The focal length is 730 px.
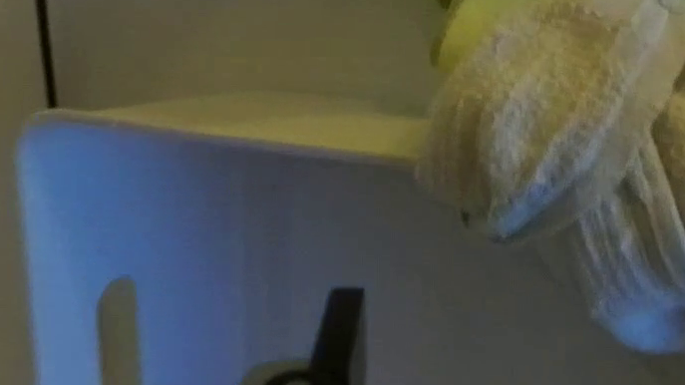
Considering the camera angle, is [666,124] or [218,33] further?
[218,33]

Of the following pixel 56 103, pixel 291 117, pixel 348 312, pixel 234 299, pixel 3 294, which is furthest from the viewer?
pixel 3 294

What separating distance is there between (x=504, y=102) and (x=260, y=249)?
0.951 ft

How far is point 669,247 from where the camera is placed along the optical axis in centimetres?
21.2

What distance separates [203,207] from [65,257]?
0.10 metres

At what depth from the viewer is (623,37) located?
227 mm

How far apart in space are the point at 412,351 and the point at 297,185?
0.13 m

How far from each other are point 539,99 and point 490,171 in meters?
0.03

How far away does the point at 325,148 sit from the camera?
10.48 inches

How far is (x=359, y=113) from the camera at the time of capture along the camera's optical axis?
37.4 centimetres

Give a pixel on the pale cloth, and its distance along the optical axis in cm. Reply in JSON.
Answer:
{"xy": [661, 149], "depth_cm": 21.7}

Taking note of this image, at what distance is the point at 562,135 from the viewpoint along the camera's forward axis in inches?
8.56

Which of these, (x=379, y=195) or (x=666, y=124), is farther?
(x=379, y=195)

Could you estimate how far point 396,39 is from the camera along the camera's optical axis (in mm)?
419

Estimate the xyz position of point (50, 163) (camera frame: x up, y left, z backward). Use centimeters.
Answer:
(1.2, 12.5, -33.3)

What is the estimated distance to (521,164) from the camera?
0.724 ft

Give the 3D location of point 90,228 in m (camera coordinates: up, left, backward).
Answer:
(-0.018, 0.119, -0.364)

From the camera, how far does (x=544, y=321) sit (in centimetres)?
41.7
